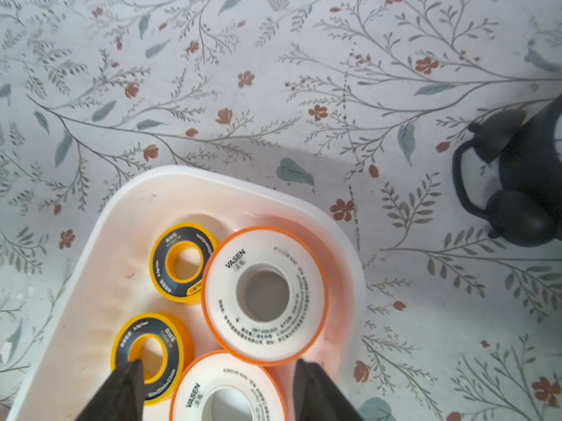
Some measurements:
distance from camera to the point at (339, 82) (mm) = 282
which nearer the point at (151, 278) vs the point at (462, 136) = point at (151, 278)
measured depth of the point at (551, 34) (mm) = 283
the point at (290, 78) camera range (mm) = 287
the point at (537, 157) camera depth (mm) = 218
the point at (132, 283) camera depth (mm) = 226
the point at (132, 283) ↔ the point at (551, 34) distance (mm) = 365
